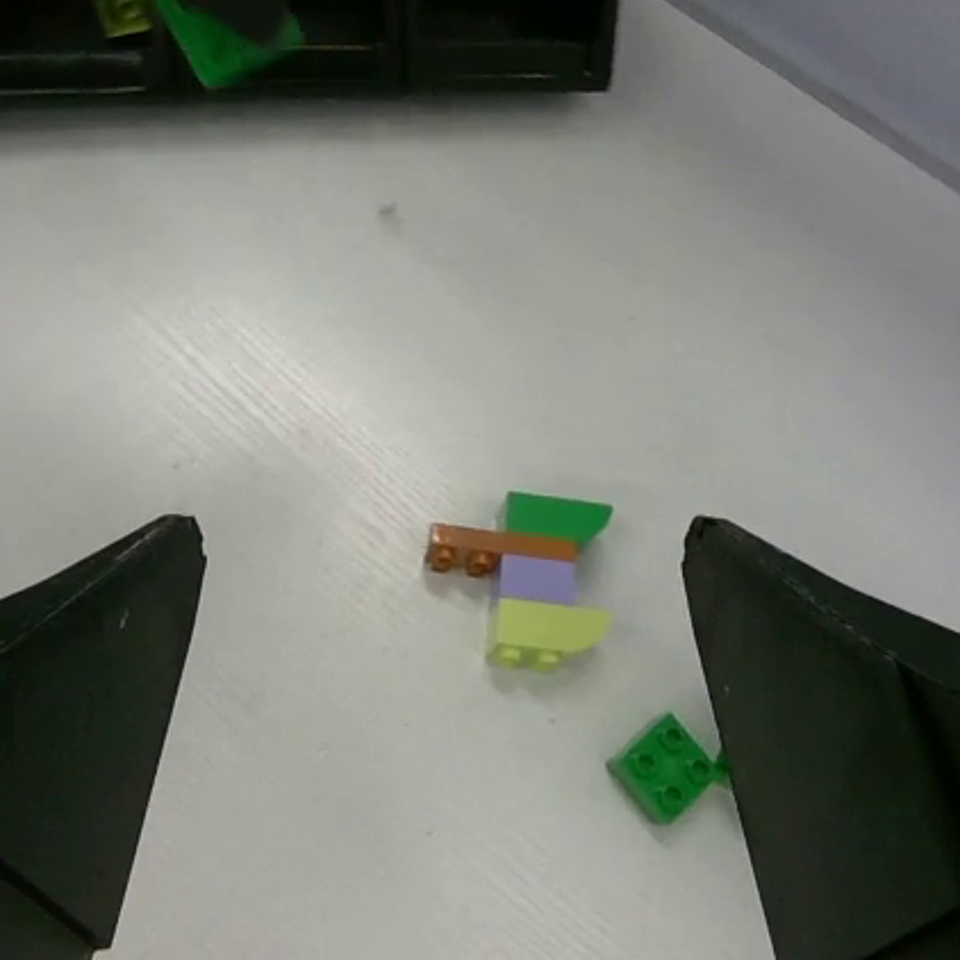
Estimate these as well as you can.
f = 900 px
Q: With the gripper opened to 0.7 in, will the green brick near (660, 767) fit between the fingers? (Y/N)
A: N.
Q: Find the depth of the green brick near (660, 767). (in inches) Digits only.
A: 14.3
